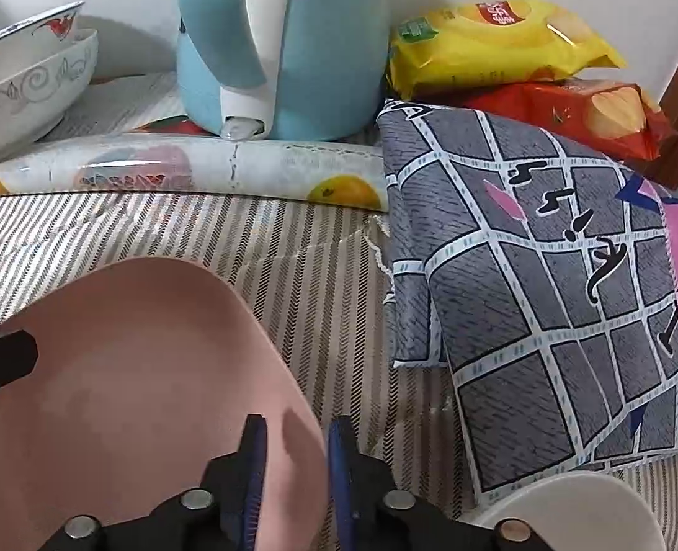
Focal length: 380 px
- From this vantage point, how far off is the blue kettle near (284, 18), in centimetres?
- 16.6 centimetres.
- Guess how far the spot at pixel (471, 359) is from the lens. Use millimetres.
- That's 121 millimetres.
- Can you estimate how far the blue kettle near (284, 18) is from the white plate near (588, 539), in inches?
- Somewhere around 10.5 inches.
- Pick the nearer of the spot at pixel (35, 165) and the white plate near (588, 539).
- Going with the white plate near (588, 539).
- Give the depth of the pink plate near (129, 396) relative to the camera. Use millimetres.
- The camera is 129 millimetres from the pink plate near (129, 396).
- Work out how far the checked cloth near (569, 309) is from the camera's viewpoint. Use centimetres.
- That's 14.6 centimetres.
